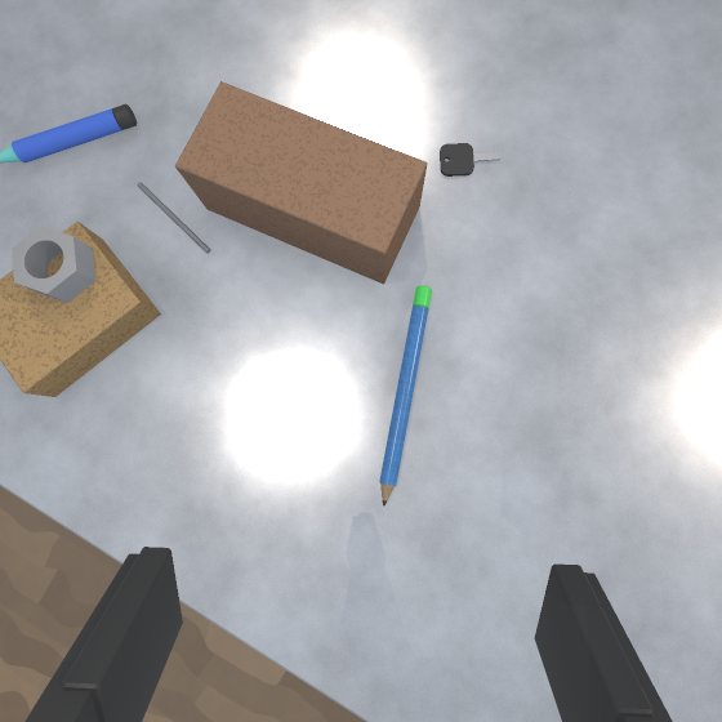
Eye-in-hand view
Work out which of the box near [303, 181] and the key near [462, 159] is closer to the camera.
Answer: I'd say the box.
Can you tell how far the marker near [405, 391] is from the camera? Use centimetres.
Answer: 31.7 centimetres, roughly.
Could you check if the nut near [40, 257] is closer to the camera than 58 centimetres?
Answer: Yes
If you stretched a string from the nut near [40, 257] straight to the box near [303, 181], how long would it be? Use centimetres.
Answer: About 17.5 centimetres.
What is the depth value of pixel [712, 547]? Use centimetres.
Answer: About 30.5 centimetres.
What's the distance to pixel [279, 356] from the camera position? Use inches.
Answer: I'd say 13.2 inches.
